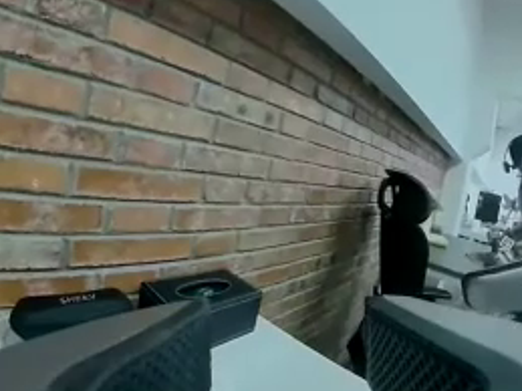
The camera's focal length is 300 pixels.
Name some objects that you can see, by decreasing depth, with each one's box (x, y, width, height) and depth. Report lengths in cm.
black office chair: [347, 169, 104, 206], 100.4 cm
black box: [139, 270, 123, 79], 51.6 cm

